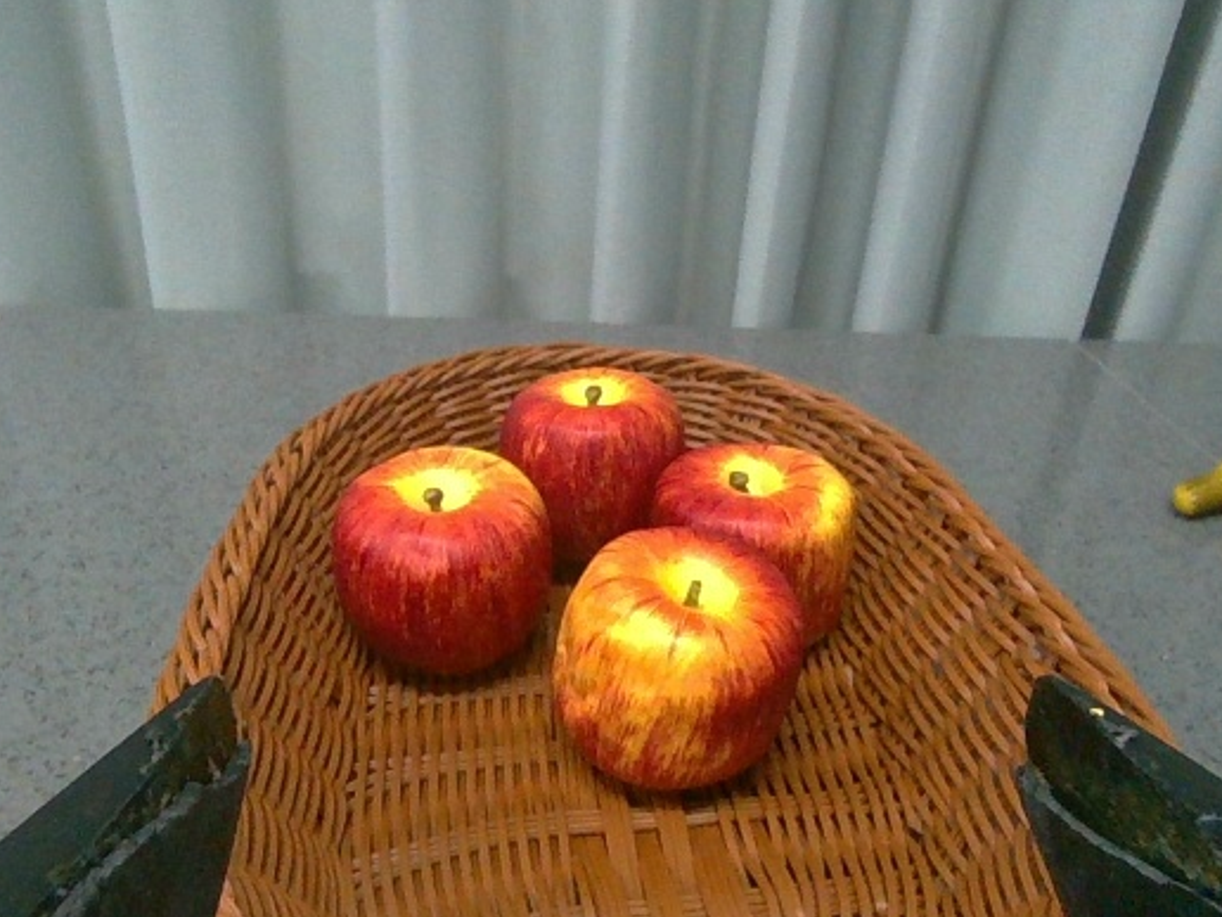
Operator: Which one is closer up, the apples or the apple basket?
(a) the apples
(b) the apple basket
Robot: a
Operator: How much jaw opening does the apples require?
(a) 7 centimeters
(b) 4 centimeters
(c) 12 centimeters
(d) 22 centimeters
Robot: a
